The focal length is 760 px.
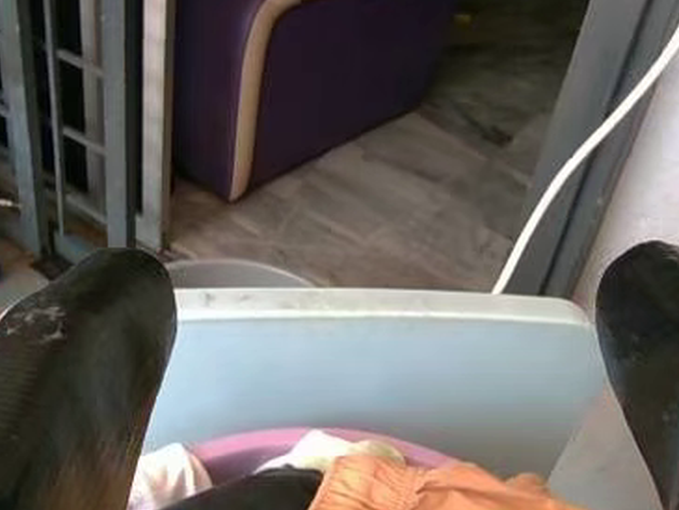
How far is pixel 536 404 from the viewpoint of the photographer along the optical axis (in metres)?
0.484

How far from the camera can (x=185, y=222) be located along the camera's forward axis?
148.4 cm

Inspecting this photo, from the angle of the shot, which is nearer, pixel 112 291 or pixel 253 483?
pixel 112 291

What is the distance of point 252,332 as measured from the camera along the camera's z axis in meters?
0.424

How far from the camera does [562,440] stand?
0.503 m

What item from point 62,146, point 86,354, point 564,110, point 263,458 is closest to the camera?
point 86,354

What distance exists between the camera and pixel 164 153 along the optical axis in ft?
4.324

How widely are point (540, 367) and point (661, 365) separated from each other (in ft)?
1.309

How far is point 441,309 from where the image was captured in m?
0.446

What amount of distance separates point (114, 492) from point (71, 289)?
0.075 feet

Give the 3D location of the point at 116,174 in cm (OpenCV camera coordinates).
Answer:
(-35.0, -12.8, 118.4)

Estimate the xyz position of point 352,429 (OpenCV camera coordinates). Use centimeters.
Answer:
(0.8, 10.7, 46.6)

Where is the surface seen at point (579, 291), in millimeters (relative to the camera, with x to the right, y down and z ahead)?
(278, 41, 870)

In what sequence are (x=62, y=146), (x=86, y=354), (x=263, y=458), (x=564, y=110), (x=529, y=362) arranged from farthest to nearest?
1. (x=62, y=146)
2. (x=564, y=110)
3. (x=529, y=362)
4. (x=263, y=458)
5. (x=86, y=354)

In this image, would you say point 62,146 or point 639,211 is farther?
point 62,146

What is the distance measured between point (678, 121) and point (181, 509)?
0.645 metres

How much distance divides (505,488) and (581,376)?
167 millimetres

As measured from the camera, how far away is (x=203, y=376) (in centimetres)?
43.0

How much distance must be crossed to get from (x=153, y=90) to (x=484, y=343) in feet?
3.116

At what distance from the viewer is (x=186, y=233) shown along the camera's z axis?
145.4 centimetres

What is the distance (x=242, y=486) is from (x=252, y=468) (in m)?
0.085

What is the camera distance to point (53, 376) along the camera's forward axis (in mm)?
67

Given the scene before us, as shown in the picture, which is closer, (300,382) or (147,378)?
(147,378)
